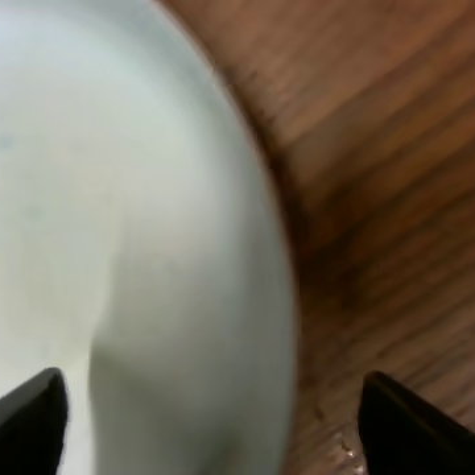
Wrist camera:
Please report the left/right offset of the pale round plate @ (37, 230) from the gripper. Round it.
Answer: Left by 5 centimeters.
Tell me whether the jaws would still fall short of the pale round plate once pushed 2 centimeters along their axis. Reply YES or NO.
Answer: YES.
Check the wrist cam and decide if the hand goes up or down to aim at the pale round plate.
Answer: Up.
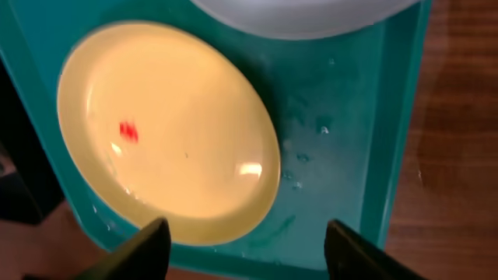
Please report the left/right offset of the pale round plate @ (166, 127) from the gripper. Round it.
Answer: Left by 7 centimeters.
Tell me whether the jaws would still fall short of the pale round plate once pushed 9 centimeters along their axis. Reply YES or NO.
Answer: YES.
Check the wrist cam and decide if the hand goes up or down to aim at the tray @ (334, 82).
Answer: Up.
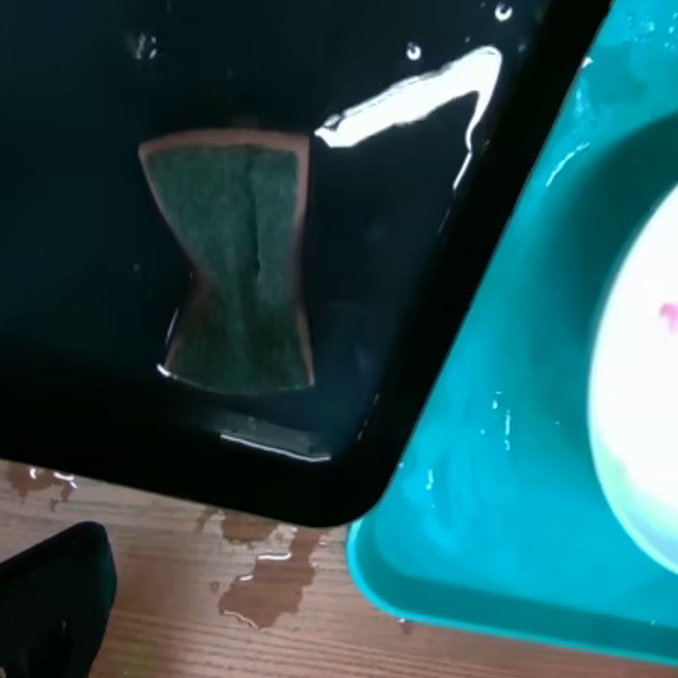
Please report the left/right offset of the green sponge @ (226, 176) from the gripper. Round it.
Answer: Left by 6 centimeters.
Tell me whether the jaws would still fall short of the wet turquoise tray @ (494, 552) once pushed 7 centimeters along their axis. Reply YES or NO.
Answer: YES.
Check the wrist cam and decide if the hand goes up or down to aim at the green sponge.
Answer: Up.
